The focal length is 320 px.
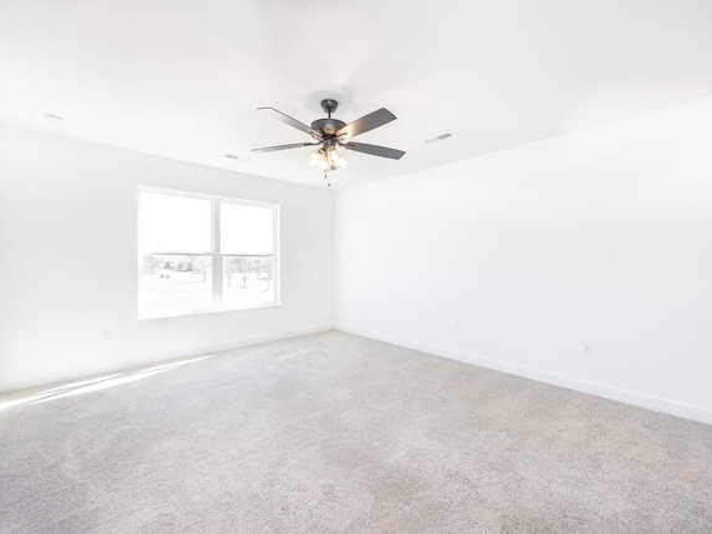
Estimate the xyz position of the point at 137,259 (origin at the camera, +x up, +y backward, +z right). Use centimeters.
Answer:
(9, -395, -268)

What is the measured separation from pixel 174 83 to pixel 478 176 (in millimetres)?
3337

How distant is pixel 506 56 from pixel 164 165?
4.03 meters

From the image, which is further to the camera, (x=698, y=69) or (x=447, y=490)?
(x=698, y=69)

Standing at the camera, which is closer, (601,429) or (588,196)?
(601,429)

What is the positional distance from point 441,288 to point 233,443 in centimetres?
314

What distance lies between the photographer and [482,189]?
4.00m

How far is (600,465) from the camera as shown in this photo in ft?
6.71

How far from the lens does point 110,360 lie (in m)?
3.78

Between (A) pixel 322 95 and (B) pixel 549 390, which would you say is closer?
(A) pixel 322 95

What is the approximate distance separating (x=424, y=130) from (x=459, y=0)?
1563mm

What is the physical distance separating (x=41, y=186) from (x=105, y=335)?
5.66 feet

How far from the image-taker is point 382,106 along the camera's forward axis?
8.90 feet

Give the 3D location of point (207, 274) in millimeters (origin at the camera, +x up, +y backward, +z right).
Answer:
(-109, -4674, -2163)

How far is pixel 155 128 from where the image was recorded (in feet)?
10.4

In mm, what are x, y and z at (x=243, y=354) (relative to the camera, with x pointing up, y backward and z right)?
(-1212, -4444, -1556)

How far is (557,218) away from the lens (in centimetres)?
340

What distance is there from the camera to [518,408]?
2858mm

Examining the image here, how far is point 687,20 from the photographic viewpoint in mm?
1739

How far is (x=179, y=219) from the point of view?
4422mm

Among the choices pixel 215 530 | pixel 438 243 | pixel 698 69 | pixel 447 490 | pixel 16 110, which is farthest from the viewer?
pixel 438 243

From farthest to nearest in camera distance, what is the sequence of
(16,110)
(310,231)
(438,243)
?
(310,231)
(438,243)
(16,110)

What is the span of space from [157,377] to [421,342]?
3354mm
